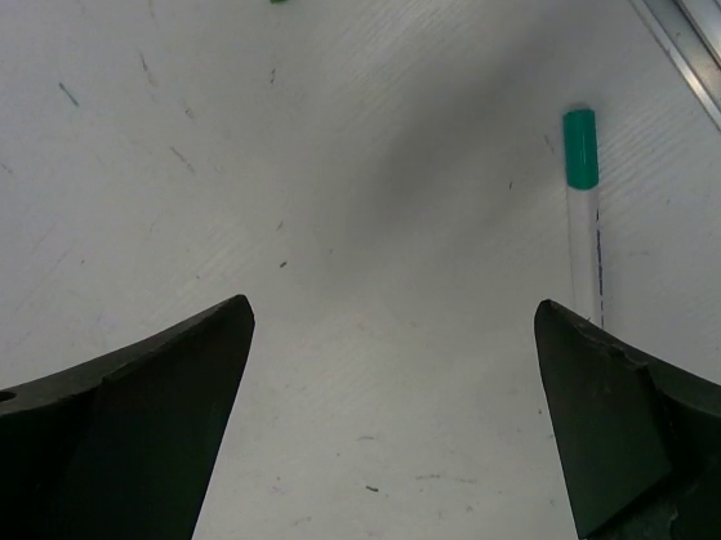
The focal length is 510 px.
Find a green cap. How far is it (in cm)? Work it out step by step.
Pixel: (581, 120)
Edges: (578, 108), (583, 189)
Apparent size = sqrt((583 - 578)^2 + (189 - 108)^2) = 81 px
Real size ≈ 3.3 cm
Distance from the camera = focal length * real size / apparent size = 510 * 3.3 / 81 = 20.8 cm
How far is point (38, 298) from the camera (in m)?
0.30
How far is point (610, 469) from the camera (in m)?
0.10
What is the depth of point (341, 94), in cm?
21.6
